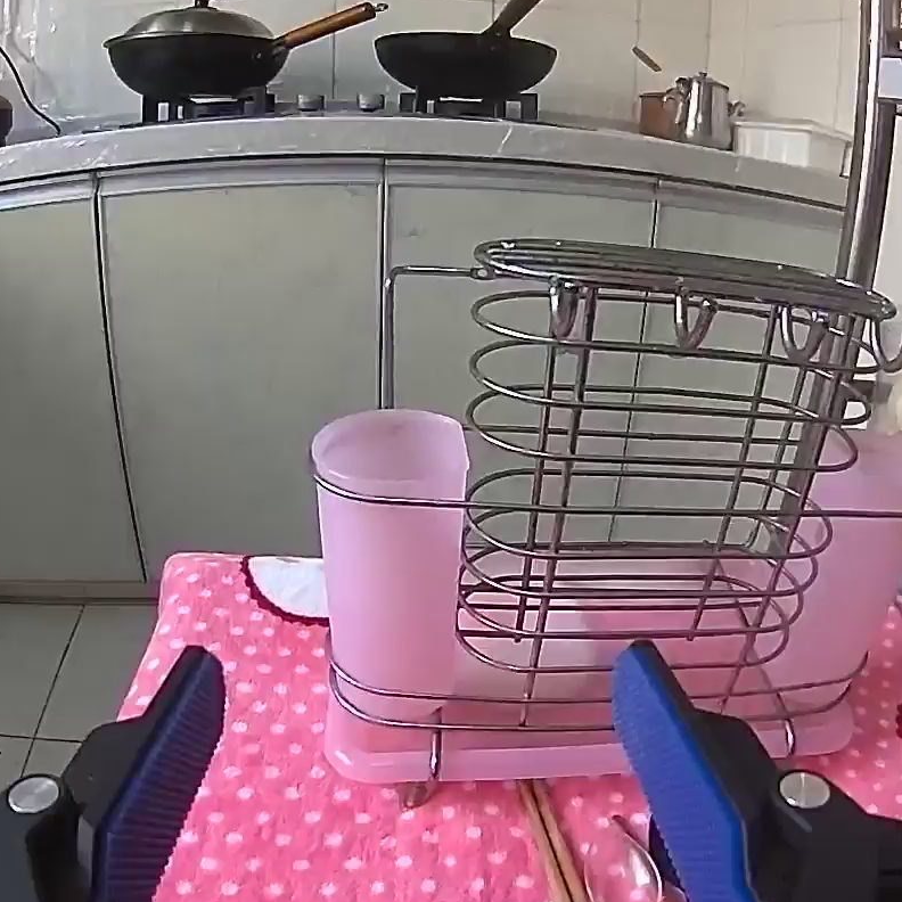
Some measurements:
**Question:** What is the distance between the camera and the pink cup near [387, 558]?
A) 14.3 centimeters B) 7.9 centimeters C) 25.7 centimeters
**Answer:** C

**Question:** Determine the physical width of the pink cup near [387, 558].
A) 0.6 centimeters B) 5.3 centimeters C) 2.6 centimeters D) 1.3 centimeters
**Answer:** B

